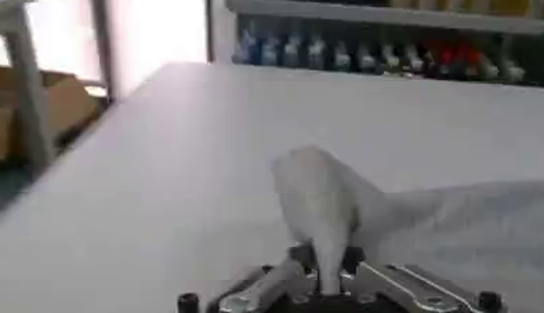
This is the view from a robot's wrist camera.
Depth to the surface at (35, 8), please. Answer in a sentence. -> From the look of it, the surface at (35, 8) is 2.06 m from the camera.
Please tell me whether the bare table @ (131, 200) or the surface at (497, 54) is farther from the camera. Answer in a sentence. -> Checking the bare table @ (131, 200) against the surface at (497, 54), the farther from the camera turns out to be the surface at (497, 54).
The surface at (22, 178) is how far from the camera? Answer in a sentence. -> The depth at the surface at (22, 178) is 1.80 m.
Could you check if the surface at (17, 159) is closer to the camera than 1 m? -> No.
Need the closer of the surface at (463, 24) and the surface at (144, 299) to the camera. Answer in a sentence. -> Comparing the surface at (463, 24) with the surface at (144, 299), the nearer to the camera is the surface at (144, 299).
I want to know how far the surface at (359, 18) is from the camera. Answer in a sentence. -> From the viewpoint of this photo, the surface at (359, 18) is 1.23 m away.
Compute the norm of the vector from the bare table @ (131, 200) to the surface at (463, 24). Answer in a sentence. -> Going straight from the bare table @ (131, 200) to the surface at (463, 24) covers 1.15 m.
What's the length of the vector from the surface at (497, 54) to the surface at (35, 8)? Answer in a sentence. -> In the real scene, the surface at (497, 54) and the surface at (35, 8) are separated by 1.92 m, point to point.
